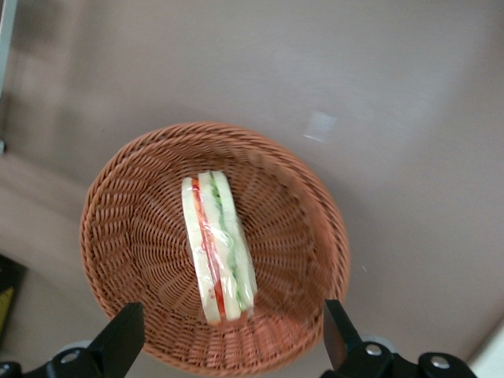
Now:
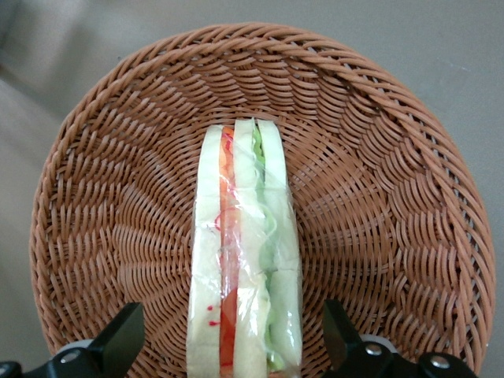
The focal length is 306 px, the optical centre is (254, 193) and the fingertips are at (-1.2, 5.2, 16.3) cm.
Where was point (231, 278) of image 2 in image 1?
[216, 274]
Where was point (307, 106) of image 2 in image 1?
[240, 156]
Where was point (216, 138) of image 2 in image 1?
[189, 189]
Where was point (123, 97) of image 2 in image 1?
[123, 171]
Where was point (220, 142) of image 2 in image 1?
[192, 193]
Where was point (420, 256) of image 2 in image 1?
[318, 233]
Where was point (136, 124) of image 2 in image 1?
[133, 182]
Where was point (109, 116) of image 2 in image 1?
[116, 183]
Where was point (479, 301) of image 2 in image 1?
[342, 254]
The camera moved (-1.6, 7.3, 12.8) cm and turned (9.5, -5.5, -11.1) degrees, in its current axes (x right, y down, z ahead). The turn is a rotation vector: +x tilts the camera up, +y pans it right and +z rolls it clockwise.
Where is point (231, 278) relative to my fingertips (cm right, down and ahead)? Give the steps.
Same point in image 1: (216, 274)
Lens distortion: small
With the camera's turn undone = (216, 274) rotated by (-9.5, 5.5, 11.1) degrees = (223, 323)
Disparity in y = 323 - 278 = 45 px
Pixels from centre = 323 - 193 = 130 px
Depth = (focal length * move down - pixels from centre * move ahead) / disparity = (306 * 7.3 - 130 * 12.8) / 45 = (2233.8 - 1664) / 45 = 569.8 / 45 = 12.7 cm
Right of the camera = (x - centre x) * depth / focal length = (231 - 254) * 12.7 / 306 = -1.0 cm
Down from the camera = (y - centre y) * depth / focal length = (278 - 193) * 12.7 / 306 = 3.5 cm
Offset = (right, down, depth) - fingertips = (-1.0, 3.5, 12.7) - (-1.2, 5.2, 16.3) = (0.2, -1.7, -3.6) cm
Would the fingertips close on that exact spot? no
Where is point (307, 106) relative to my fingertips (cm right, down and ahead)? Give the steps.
Same point in image 1: (240, 156)
Lens distortion: small
With the camera's turn undone = (240, 156) rotated by (-9.5, 5.5, 11.1) degrees = (272, 207)
Disparity in y = 207 - 106 = 101 px
Pixels from centre = 207 - 193 = 14 px
Depth = (focal length * move down - pixels from centre * move ahead) / disparity = (306 * 7.3 - 14 * 12.8) / 101 = (2233.8 - 179.2) / 101 = 2054.6 / 101 = 20.3 cm
Right of the camera = (x - centre x) * depth / focal length = (307 - 254) * 20.3 / 306 = 3.5 cm
Down from the camera = (y - centre y) * depth / focal length = (106 - 193) * 20.3 / 306 = -5.8 cm
Offset = (right, down, depth) - fingertips = (3.5, -5.8, 20.3) - (-1.2, 5.2, 16.3) = (4.7, -11.0, 4.0) cm
Would the fingertips close on that exact spot? no
